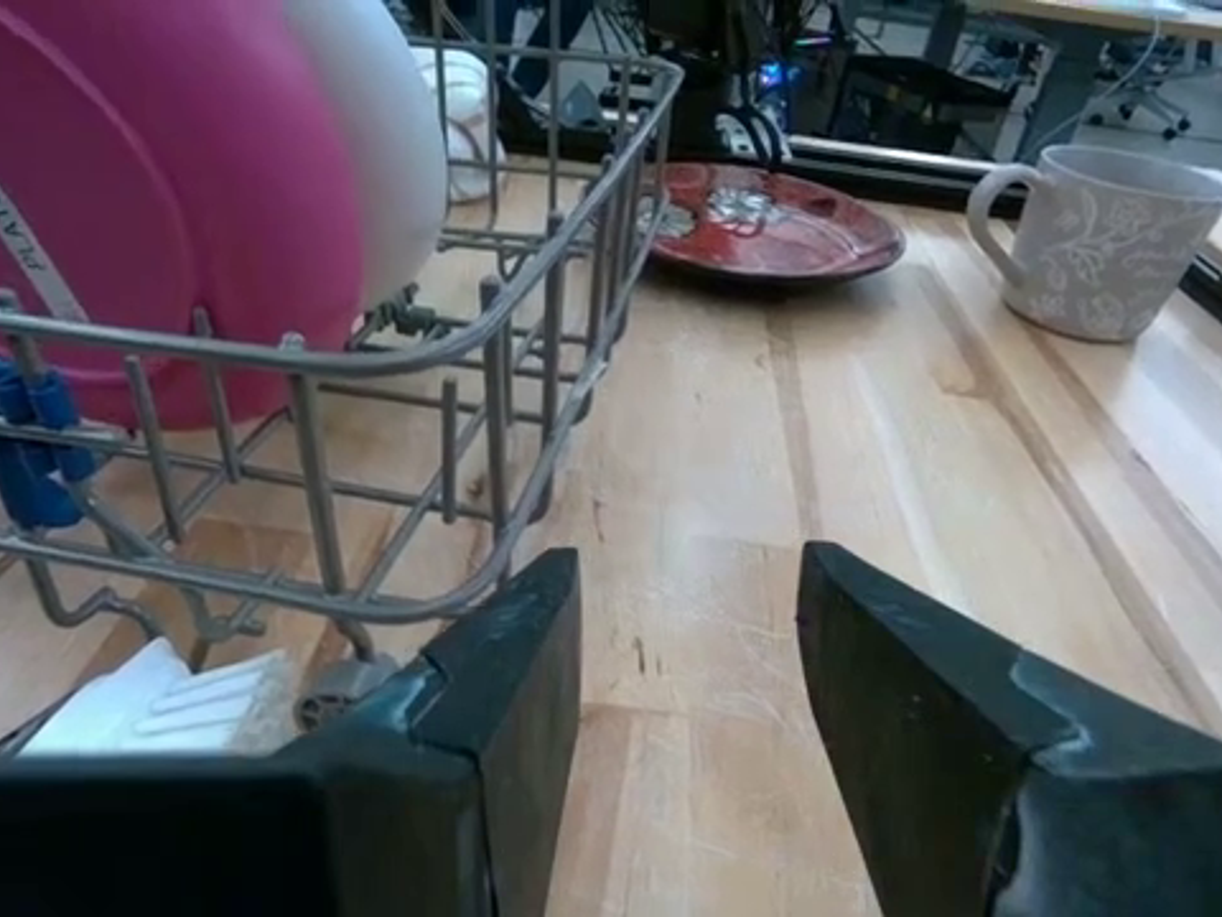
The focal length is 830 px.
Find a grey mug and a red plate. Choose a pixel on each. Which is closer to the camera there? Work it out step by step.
Grey mug: pixel (1126, 207), depth ≈ 45.3 cm
Red plate: pixel (757, 227), depth ≈ 55.4 cm
Comparison: 45.3 < 55.4
Closer: grey mug
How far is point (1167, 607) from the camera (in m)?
0.301
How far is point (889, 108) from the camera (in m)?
2.551
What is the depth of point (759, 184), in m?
0.621
